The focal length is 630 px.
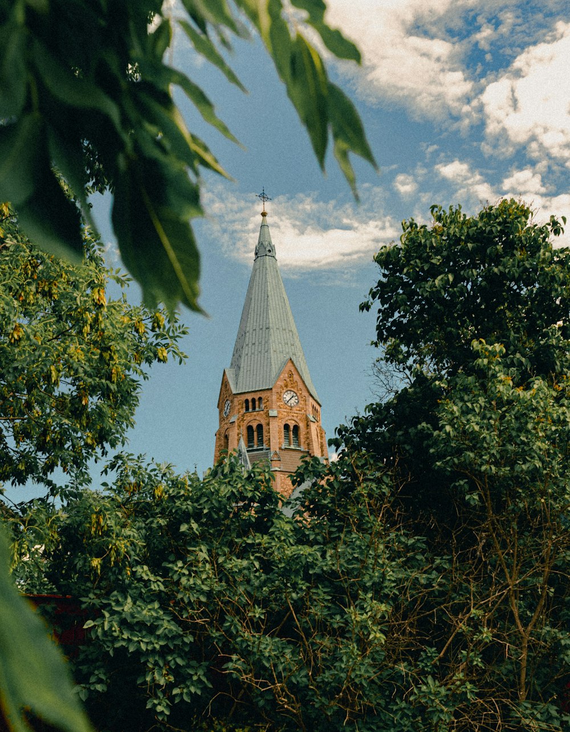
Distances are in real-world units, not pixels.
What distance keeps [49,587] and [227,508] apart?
109 inches

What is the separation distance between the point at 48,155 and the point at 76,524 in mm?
8020

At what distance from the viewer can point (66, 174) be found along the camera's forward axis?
89 centimetres

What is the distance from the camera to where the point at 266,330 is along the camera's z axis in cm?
5400

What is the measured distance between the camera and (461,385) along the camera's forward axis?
9.12m

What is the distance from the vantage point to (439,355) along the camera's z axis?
34.2ft

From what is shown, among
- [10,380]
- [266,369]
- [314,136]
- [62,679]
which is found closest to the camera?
[62,679]

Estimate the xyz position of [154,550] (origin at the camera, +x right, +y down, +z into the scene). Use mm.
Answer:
(-1935, 2731, 9289)

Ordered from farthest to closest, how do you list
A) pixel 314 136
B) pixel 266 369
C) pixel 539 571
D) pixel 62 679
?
pixel 266 369 > pixel 539 571 > pixel 314 136 > pixel 62 679

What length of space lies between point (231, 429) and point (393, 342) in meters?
41.2

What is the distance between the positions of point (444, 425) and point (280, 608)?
3.32 meters

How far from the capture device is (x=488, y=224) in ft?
32.8

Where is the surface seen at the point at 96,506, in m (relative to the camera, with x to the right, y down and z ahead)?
(-2.37, 1.76, 7.88)

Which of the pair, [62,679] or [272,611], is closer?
[62,679]

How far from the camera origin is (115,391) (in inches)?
326

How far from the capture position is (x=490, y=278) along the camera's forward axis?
995cm

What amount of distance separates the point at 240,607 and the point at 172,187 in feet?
26.0

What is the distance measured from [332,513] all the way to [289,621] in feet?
6.02

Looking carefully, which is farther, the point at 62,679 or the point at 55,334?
the point at 55,334

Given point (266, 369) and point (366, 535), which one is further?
point (266, 369)

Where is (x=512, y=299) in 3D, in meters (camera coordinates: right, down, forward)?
(3.67, -1.07, 10.12)

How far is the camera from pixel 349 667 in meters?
7.01

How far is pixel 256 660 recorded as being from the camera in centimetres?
770
